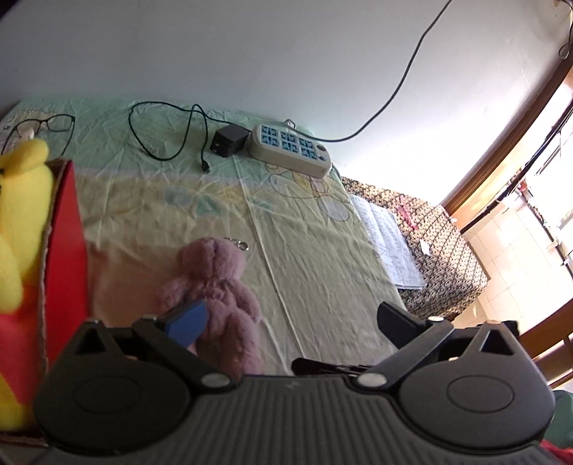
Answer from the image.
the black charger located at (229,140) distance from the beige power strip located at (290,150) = 12.1 centimetres
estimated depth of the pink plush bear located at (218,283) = 23.8 centimetres
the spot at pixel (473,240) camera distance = 214.1 centimetres
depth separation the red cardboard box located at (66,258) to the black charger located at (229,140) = 28.3 centimetres
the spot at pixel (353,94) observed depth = 61.6 centimetres
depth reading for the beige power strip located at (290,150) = 48.4 centimetres
